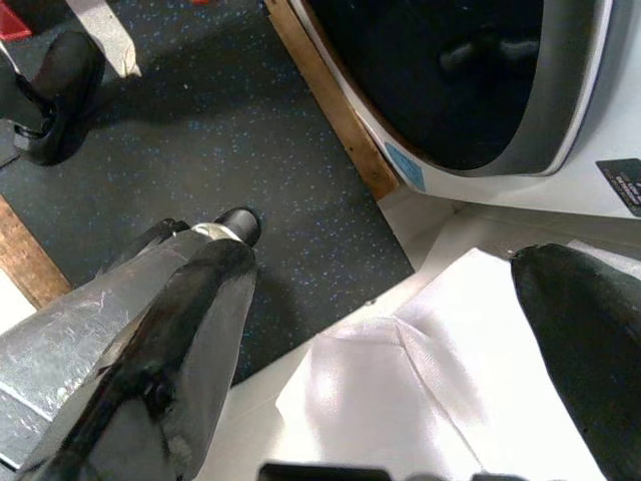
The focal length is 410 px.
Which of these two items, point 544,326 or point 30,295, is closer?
point 544,326

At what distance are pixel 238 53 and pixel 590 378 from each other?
63.1 centimetres

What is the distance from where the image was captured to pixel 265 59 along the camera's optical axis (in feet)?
1.995

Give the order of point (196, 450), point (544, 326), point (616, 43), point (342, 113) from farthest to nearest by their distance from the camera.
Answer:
point (342, 113) → point (616, 43) → point (544, 326) → point (196, 450)

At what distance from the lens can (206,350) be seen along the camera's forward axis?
0.069 metres

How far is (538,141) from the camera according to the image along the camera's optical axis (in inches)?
9.73

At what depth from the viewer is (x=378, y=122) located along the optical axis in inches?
23.51

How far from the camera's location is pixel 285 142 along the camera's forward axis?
63.0cm

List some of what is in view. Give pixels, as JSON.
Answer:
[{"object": "white sheet", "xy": [431, 402]}]

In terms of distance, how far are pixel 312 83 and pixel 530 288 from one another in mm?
638

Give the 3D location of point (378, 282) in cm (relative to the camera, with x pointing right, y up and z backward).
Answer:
(9.6, -7.8, -68.4)

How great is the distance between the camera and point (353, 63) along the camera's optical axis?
1.828ft

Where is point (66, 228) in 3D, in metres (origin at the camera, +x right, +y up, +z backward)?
(-0.393, 0.011, -0.624)

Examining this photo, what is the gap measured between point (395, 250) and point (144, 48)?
49.2cm

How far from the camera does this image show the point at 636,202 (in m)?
0.245

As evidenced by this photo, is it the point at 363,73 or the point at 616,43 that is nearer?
the point at 616,43

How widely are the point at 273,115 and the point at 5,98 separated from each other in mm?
329

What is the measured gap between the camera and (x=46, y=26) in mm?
579
